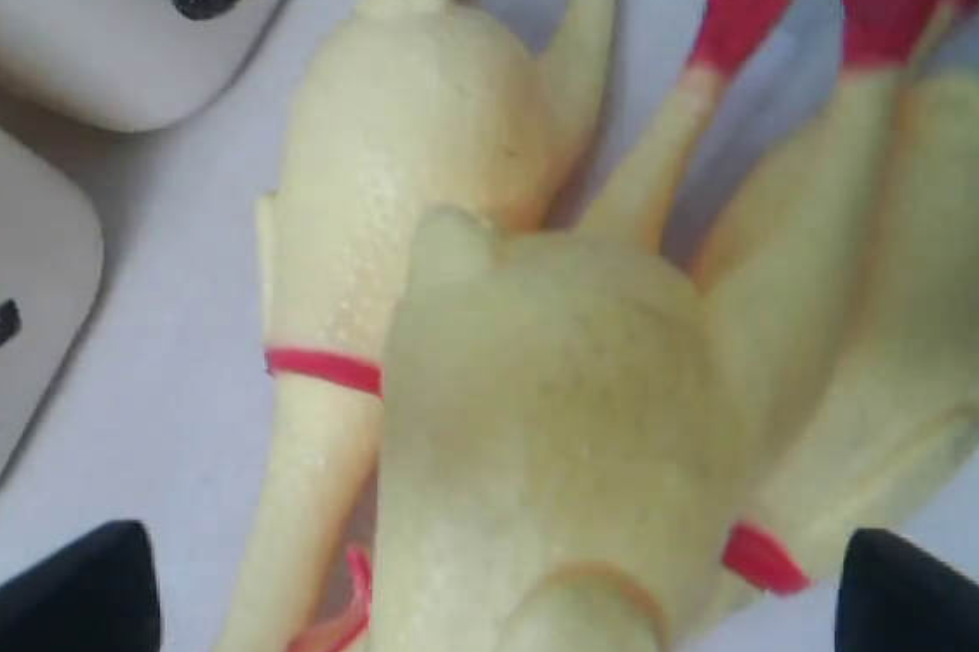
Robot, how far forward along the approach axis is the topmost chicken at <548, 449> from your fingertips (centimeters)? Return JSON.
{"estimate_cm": 3.0}

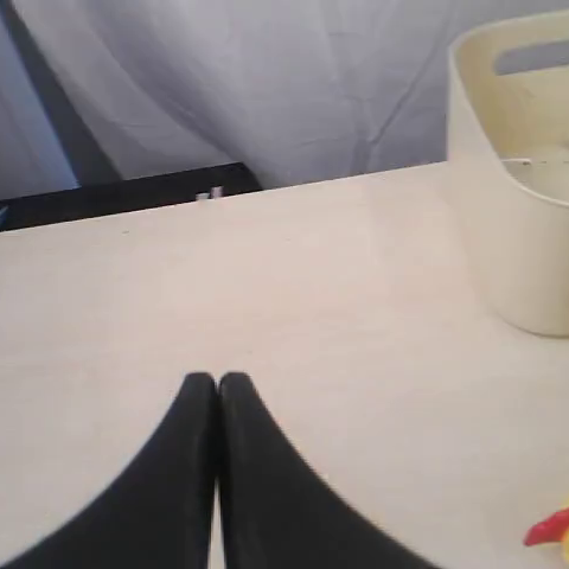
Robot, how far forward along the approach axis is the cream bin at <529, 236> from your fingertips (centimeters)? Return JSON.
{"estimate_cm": 26.0}

